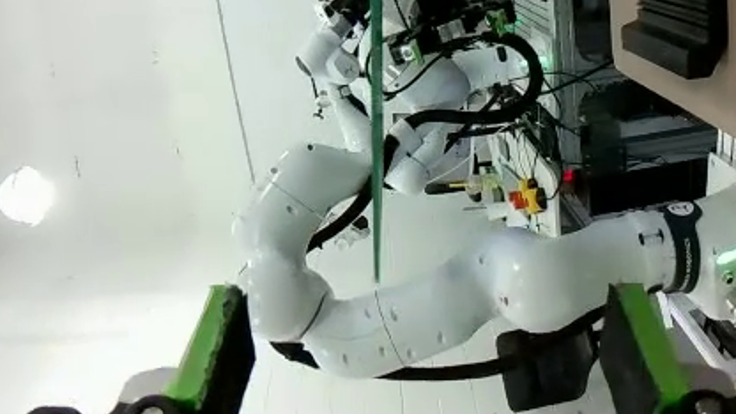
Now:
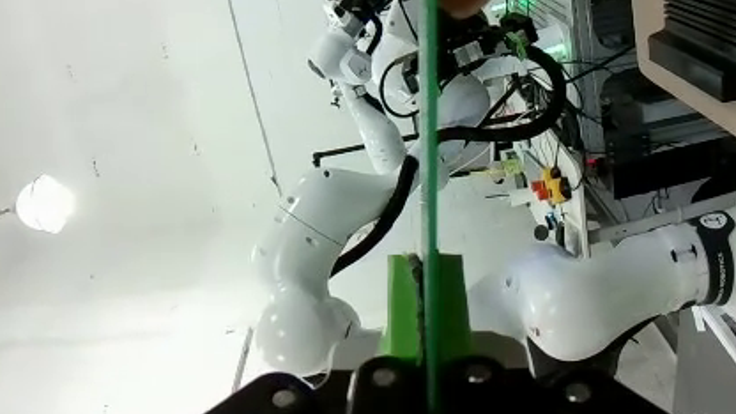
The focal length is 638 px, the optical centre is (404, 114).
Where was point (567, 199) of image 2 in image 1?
[542, 209]
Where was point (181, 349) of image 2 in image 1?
[153, 350]
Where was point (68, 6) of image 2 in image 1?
[59, 4]
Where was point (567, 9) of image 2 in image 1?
[550, 22]
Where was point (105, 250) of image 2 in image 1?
[82, 250]
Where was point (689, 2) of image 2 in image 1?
out of view
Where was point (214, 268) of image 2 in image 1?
[190, 273]
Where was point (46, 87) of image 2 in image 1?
[33, 84]
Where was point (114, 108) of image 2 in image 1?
[99, 109]
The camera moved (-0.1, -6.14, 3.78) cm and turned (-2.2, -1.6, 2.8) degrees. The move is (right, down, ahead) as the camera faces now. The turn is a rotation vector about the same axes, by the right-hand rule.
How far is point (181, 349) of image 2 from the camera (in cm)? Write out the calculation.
Match in image 1: (153, 350)
Lens distortion: too large to triangulate
Depth ~ 370.8 cm
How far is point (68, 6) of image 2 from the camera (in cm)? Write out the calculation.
Match in image 1: (59, 4)
Lens distortion: too large to triangulate
Depth ~ 467.2 cm
